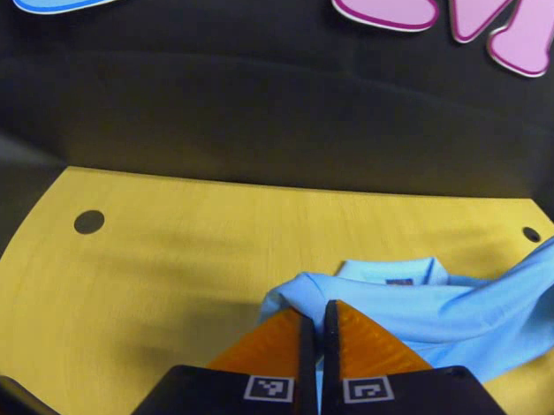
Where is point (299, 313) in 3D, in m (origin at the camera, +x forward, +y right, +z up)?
(0.127, 0.009, -0.058)

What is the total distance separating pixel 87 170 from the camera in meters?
0.47

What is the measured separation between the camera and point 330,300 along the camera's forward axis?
13.9cm

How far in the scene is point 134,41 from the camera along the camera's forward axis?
0.22 meters

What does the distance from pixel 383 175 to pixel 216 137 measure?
0.873ft

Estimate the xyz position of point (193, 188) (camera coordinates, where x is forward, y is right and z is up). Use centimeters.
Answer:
(47.7, -14.7, 3.4)

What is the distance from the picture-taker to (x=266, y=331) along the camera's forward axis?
0.11 meters

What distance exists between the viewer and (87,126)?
315 mm

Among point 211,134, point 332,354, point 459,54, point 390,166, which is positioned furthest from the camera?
point 390,166

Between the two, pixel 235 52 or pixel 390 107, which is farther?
pixel 390 107

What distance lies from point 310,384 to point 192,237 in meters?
0.36

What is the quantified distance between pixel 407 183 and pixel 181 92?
390mm

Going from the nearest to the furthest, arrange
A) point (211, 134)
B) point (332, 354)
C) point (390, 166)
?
point (332, 354), point (211, 134), point (390, 166)

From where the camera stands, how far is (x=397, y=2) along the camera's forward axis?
186mm

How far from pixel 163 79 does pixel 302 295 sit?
280 millimetres

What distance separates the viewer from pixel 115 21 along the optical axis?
0.19 m

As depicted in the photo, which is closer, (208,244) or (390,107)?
(390,107)

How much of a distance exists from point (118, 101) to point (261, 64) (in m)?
0.18

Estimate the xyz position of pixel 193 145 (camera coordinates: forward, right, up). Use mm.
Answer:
(362, -116, 92)

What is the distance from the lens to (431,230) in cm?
45.1

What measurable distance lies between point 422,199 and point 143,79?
21.10 inches

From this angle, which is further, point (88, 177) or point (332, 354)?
point (88, 177)

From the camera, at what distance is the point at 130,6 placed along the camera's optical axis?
18.3 cm
